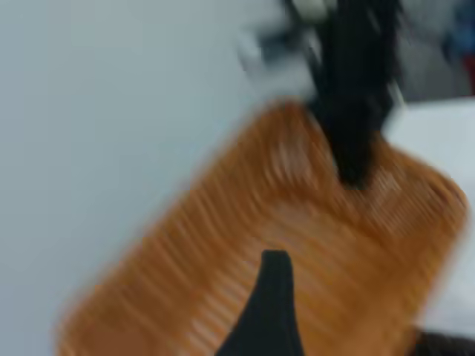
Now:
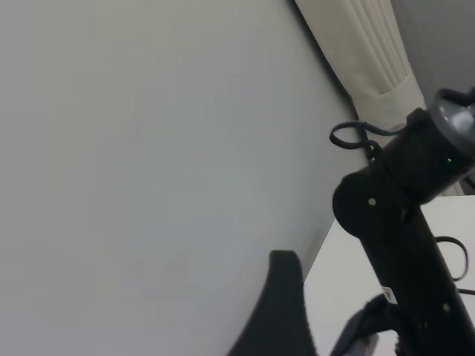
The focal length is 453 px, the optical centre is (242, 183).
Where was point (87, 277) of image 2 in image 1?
out of view
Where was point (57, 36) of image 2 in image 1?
out of view
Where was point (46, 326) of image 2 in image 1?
out of view
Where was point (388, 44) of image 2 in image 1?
out of view
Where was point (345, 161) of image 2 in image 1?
[289, 76]
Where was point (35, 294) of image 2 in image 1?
out of view
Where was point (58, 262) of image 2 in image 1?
out of view
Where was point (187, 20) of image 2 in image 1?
out of view
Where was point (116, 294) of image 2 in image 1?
[30, 210]
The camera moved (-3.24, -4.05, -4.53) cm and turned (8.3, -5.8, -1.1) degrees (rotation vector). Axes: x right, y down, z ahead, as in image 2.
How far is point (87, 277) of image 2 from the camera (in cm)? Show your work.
Match in image 1: out of view, so can't triangulate
Depth ≈ 60.3 cm
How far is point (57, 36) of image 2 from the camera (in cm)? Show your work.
Match in image 1: out of view, so can't triangulate
Depth ≈ 57.3 cm
